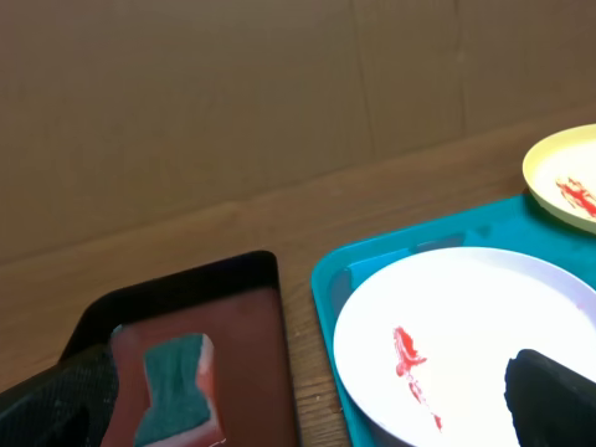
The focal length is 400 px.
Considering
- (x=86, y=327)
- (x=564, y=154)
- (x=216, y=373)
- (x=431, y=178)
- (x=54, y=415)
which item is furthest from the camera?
(x=431, y=178)

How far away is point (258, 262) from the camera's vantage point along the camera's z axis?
398mm

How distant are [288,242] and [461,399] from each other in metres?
0.272

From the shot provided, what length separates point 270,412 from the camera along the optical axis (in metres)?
0.282

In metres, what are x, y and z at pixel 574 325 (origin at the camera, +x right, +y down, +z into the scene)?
(0.192, 0.071, 0.270)

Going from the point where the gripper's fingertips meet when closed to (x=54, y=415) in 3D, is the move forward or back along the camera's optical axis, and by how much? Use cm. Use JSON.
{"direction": "back", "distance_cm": 2.1}

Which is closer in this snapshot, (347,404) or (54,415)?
(54,415)

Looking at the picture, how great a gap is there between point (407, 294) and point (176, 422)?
0.200 m

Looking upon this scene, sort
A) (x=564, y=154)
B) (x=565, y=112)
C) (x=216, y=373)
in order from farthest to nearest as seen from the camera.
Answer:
(x=565, y=112), (x=564, y=154), (x=216, y=373)

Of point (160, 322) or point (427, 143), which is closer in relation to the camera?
point (160, 322)

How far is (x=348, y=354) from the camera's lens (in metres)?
0.292

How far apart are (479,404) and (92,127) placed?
56.8 centimetres

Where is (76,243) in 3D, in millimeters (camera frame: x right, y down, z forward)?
(-348, 32, 645)

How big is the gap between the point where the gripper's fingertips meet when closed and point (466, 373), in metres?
0.215

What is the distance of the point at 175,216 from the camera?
638 mm

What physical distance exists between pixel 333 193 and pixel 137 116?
0.959 ft

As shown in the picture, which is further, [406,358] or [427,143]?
[427,143]

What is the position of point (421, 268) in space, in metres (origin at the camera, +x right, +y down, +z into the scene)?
(0.108, 0.040, 0.349)

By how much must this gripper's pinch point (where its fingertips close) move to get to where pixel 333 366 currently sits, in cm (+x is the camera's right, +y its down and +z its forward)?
(2.3, 7.0, 19.5)

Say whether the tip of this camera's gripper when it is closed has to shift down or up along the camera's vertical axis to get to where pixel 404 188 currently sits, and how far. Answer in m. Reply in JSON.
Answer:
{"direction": "up", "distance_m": 0.080}

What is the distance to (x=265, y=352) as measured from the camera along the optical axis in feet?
1.096

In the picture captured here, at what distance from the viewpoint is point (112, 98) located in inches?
21.76

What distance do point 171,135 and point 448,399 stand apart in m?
0.491

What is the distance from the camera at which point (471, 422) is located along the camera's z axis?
0.237 m

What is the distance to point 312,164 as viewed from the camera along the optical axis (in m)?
0.622

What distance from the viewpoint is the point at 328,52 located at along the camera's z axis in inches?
21.71

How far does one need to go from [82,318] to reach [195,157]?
29.4cm
